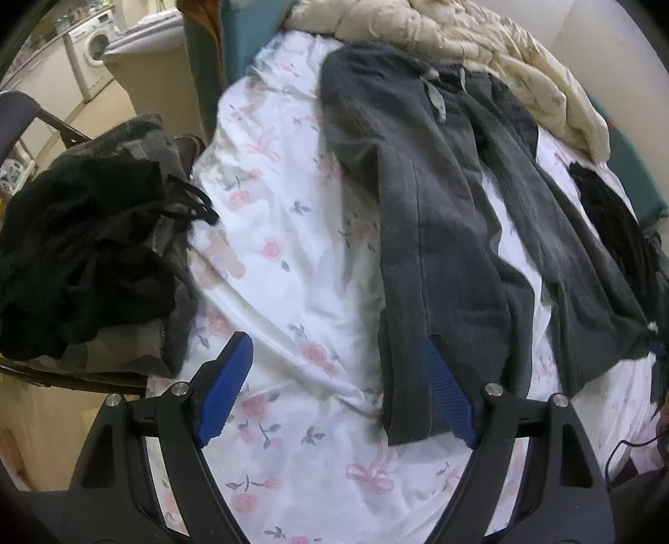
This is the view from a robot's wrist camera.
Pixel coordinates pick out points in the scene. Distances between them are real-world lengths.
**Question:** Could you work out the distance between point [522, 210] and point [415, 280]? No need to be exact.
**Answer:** Somewhere around 26 cm.

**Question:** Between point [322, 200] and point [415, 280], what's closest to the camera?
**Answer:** Point [415, 280] is closer.

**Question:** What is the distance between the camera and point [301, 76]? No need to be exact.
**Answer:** It's 33 cm away.

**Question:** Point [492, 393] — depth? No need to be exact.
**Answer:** 6 cm, roughly.

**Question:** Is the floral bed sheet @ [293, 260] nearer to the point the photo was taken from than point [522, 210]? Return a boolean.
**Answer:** true

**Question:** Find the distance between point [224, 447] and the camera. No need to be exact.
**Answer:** Approximately 15 cm.

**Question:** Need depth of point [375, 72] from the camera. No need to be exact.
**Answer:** It's roughly 37 cm from the lens.

